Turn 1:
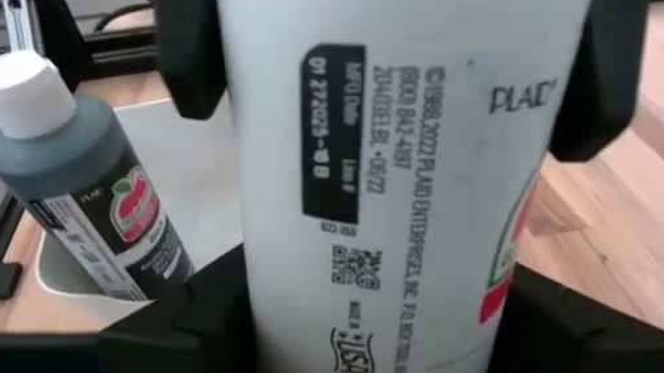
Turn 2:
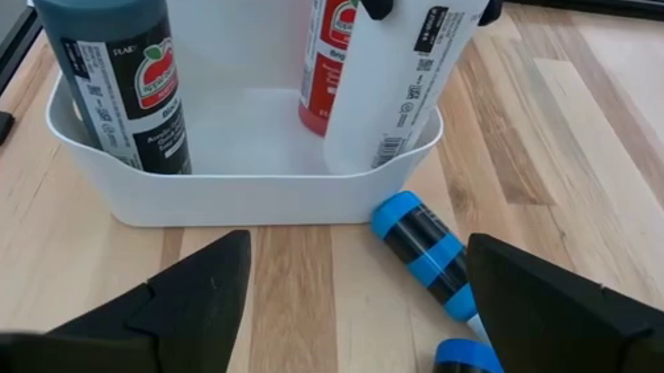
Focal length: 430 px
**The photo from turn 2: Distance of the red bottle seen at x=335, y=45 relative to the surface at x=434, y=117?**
75 mm

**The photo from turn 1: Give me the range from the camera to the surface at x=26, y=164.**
149 mm

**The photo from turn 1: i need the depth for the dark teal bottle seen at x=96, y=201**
167 mm

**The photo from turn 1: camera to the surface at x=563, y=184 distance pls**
323 mm

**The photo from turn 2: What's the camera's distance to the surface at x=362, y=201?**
254 mm

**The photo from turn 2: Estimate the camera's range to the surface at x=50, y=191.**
256 mm

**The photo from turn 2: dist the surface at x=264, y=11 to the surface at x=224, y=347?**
256 mm

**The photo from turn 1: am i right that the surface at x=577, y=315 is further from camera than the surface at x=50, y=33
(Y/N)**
N

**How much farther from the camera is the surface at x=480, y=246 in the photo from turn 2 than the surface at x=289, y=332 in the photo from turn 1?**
31 mm

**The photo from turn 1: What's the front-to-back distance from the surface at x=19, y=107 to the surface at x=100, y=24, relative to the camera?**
369 mm

